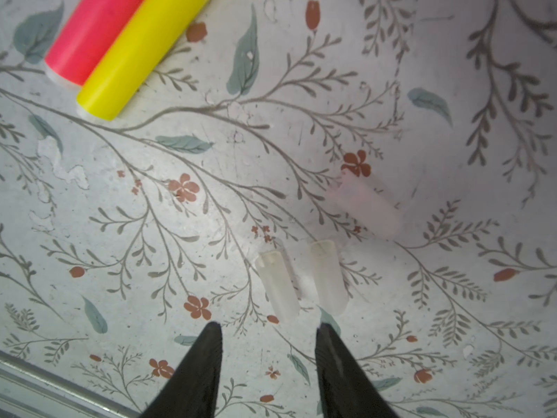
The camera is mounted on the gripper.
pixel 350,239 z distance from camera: 129 millimeters.
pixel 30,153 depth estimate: 117 millimeters.
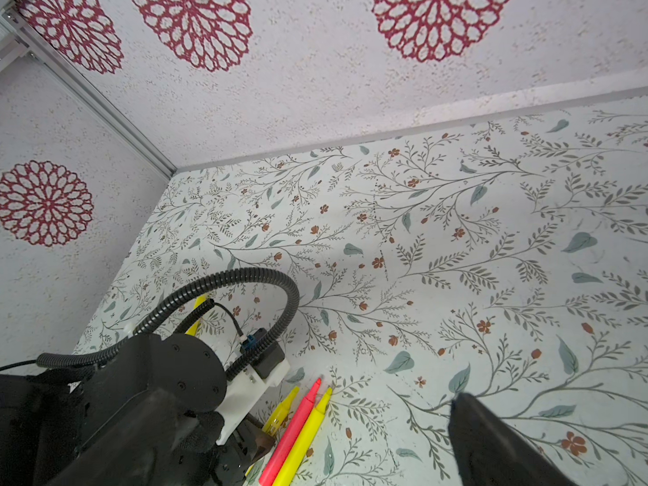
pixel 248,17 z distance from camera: 460 millimeters.
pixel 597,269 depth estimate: 309 millimeters.
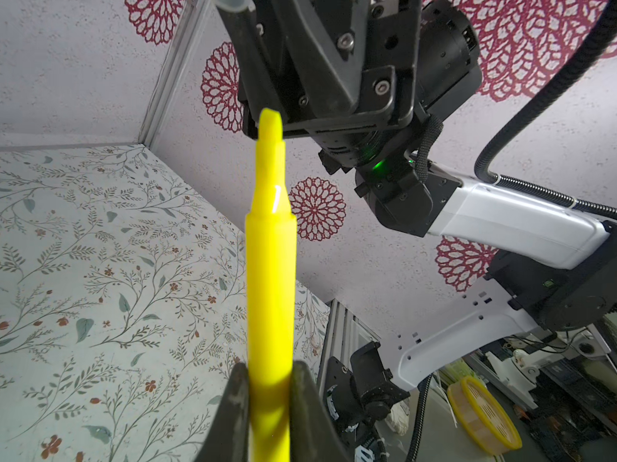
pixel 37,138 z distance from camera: 466 millimeters.
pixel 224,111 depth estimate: 693 millimeters.
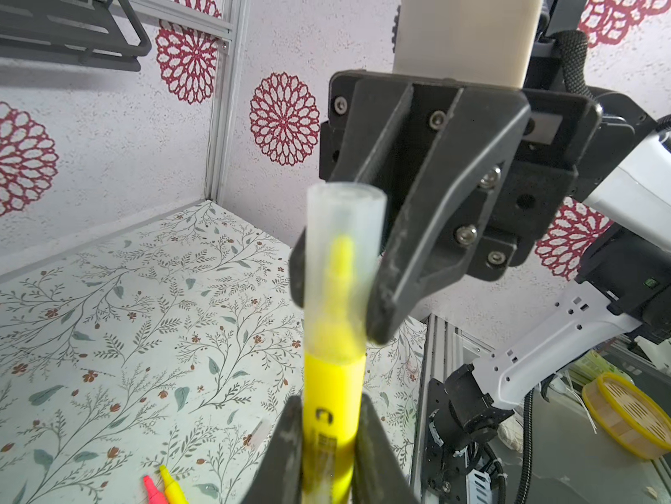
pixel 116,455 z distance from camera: 342 millimeters.
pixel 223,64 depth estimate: 698 millimeters.
